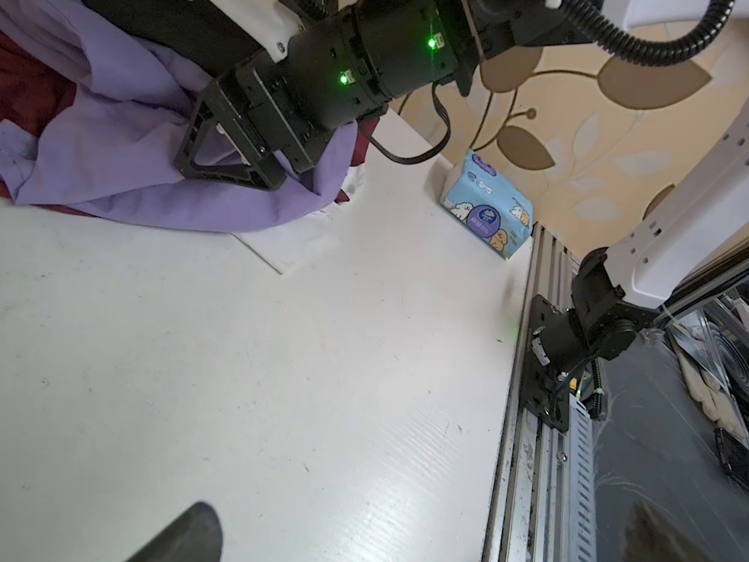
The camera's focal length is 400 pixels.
[request] Measure how far the lavender cloth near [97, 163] is from the gripper's fingertips.
Options: 113 mm | 193 mm | 332 mm | 570 mm
[reply] 332 mm
